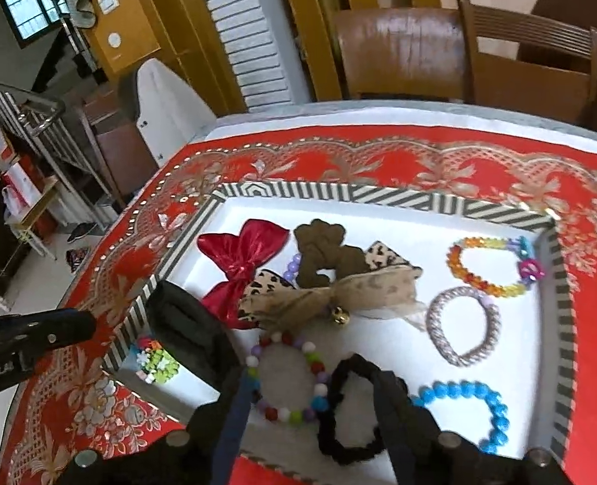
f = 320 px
1. Can you tell how far the black pouch near (189, 330) is from the camera, in mm?
215
2. Depth estimate for the red bow near (241, 257), please. Measure in mm.
274
3. Which one is more distant from the lens: the black scrunchie near (350, 414) or the leopard bow near (324, 294)?
leopard bow
4. Given the spot at (447, 312) and the spot at (492, 86), return the one closer to the camera.
spot at (447, 312)
